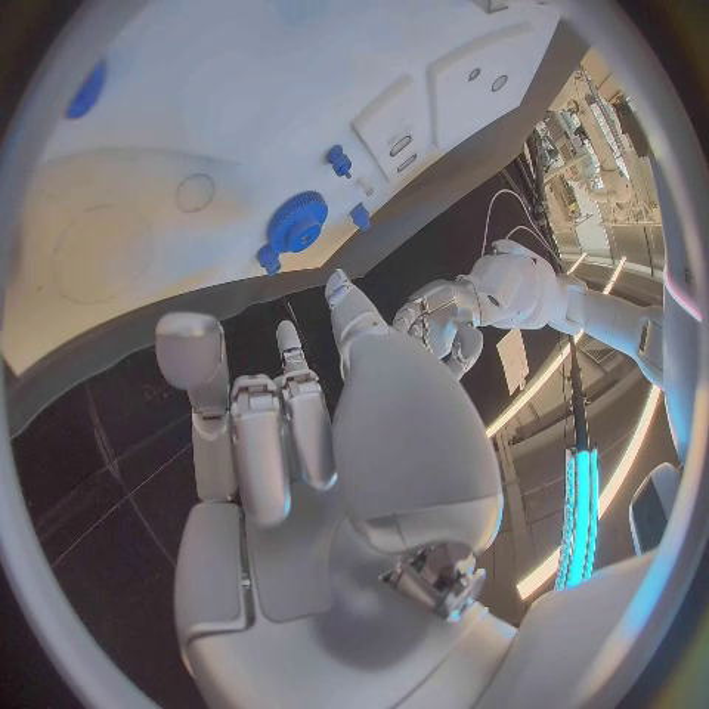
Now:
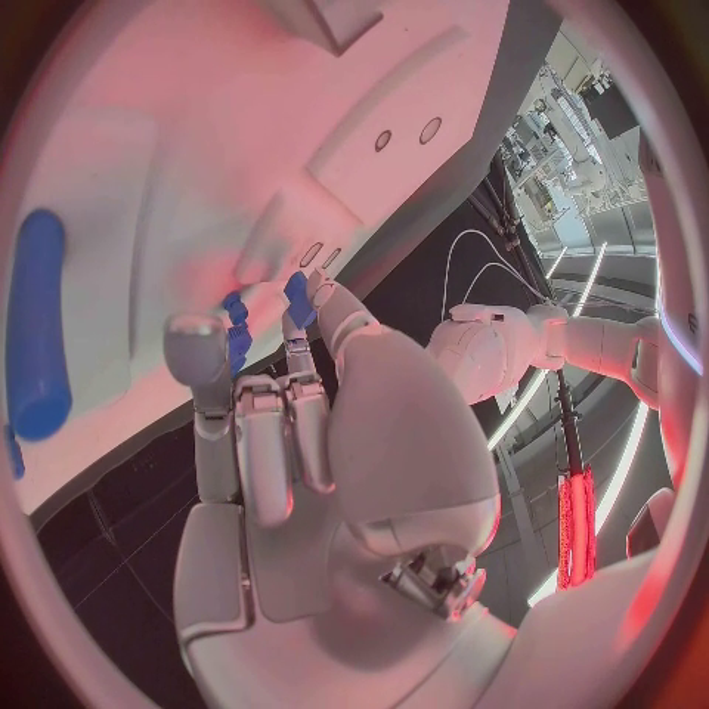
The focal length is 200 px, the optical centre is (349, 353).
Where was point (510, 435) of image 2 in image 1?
[511, 425]
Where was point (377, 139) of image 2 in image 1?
[472, 71]
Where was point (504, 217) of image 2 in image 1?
[533, 197]
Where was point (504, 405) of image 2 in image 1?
[513, 387]
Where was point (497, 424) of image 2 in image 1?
[503, 407]
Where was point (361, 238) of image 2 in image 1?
[427, 159]
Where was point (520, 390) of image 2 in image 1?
[530, 375]
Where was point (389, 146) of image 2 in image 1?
[475, 81]
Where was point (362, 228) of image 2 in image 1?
[433, 148]
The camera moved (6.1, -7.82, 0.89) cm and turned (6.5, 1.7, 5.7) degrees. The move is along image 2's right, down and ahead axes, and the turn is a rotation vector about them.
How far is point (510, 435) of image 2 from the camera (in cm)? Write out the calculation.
Same point in image 1: (511, 425)
Lens distortion: too large to triangulate
Depth ≈ 227.2 cm
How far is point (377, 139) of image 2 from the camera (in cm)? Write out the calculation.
Same point in image 1: (472, 71)
Lens distortion: too large to triangulate
Depth ≈ 9.1 cm
